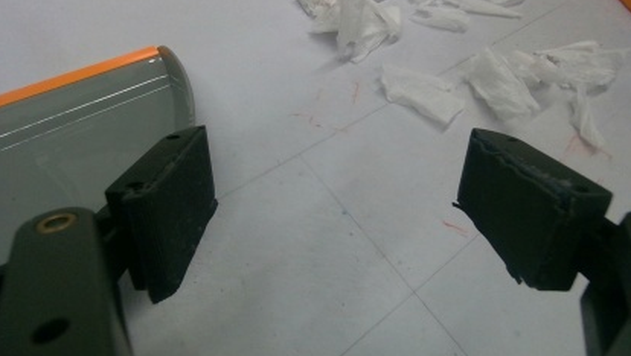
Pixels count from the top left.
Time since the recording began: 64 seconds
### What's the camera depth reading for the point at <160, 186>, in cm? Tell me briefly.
Maybe 7.2 cm.

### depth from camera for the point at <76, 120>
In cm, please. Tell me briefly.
About 18.4 cm.

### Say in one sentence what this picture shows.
A gripper's two dark jaws are over a white surface with crumpled white scraps on it and a grey object with an orange edge at the left.

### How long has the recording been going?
The recording has been going for 64 seconds.

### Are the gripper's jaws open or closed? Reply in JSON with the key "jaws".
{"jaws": "open"}

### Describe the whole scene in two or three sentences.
Two dark, blocky gripper jaws reach in from the left and right over a white surface marked with thin straight lines and a few small reddish marks. Crumpled white scraps that look like tissue lie towards the top right. A smooth grey object with a rounded corner and an orange edge sits at the left.

